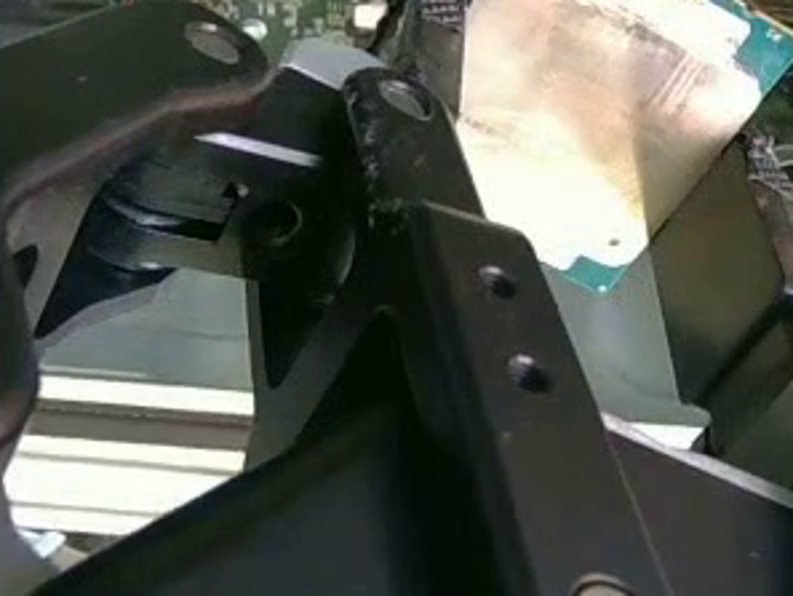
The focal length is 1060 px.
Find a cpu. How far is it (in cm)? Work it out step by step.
Pixel: (596, 84)
Edges: (463, 21), (702, 167)
Size in the image = sqrt((702 - 463)^2 + (167 - 21)^2) = 280 px
True size ≈ 4.0 cm
Depth = focal length * true size / size in the image = 1060 * 4.0 / 280 = 15.1 cm
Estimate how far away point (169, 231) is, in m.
0.10
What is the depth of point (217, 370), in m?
0.24
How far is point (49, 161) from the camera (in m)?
0.08
